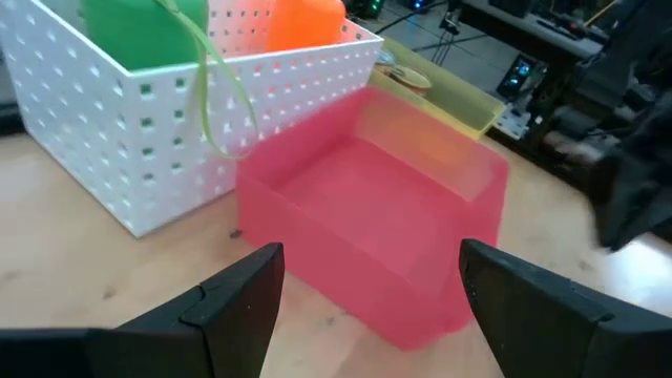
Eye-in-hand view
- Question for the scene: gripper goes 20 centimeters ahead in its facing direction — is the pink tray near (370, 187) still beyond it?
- Yep.
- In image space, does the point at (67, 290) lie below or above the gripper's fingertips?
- Below.
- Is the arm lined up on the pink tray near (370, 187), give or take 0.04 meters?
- Nope.
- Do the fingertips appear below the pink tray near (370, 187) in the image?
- Yep.
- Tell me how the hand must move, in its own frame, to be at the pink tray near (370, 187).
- 2.3 centimeters to the right; 6.6 centimeters down; 25.5 centimeters forward.
